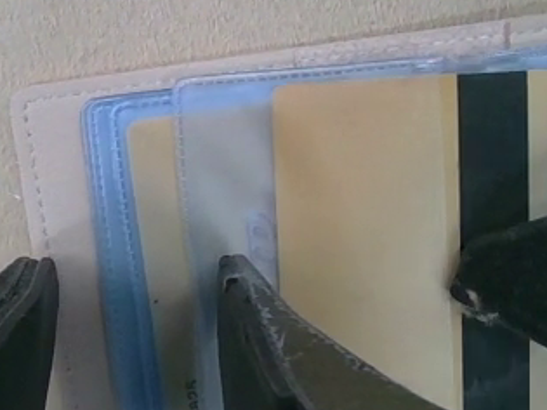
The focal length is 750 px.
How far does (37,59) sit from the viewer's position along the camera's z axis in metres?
0.14

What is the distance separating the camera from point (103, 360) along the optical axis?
161 mm

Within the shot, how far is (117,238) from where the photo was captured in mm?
154

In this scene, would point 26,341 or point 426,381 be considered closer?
point 26,341

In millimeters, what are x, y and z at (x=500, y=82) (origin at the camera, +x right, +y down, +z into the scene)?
(46, -25, 158)

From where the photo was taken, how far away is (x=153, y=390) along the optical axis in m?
0.16

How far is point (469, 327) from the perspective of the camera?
16.8 centimetres

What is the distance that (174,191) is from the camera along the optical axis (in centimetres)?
15.3

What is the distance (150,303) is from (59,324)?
0.066 feet

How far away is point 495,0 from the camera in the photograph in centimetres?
15.8

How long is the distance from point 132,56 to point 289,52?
32 mm

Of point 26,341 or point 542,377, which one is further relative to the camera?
point 542,377

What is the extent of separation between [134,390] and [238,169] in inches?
2.10

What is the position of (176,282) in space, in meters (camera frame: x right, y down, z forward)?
(-0.021, 0.016, 0.158)

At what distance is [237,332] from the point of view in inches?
4.43

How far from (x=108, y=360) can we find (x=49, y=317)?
2.9 cm

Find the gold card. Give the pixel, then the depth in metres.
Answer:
(365,228), 0.159 metres

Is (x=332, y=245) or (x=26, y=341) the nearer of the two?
(x=26, y=341)
